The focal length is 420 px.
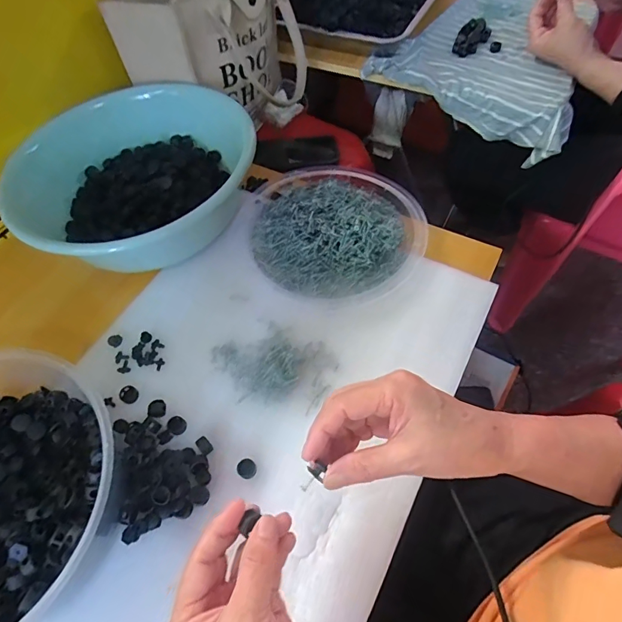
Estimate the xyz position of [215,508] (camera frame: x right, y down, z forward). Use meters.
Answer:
(-0.090, 0.186, 0.395)

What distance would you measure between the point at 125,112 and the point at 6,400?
1.325 ft

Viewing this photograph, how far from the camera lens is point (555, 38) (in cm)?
58.9

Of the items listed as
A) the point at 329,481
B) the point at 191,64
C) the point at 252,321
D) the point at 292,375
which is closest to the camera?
the point at 329,481

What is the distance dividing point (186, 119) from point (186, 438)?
45.0cm

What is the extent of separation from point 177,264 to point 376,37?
472 millimetres

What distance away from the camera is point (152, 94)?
1.902 feet

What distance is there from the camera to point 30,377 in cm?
41.4

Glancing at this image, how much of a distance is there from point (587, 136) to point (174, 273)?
0.633m

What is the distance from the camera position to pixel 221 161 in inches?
24.93

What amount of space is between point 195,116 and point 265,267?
257 millimetres

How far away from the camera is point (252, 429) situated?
1.420 feet

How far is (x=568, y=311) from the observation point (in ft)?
3.267

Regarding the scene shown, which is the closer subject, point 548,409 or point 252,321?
point 252,321

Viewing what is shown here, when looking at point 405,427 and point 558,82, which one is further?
point 558,82

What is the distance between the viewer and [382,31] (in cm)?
67.7

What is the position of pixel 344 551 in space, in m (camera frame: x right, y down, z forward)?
(0.030, 0.217, 0.377)

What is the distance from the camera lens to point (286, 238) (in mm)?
539

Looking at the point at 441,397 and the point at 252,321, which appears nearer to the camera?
the point at 441,397

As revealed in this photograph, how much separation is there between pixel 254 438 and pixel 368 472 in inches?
7.23

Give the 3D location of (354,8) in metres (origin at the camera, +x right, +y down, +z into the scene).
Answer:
(0.070, -0.486, 0.689)

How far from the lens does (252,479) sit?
40.8 cm

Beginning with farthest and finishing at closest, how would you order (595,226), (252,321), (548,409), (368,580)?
(548,409) → (595,226) → (252,321) → (368,580)
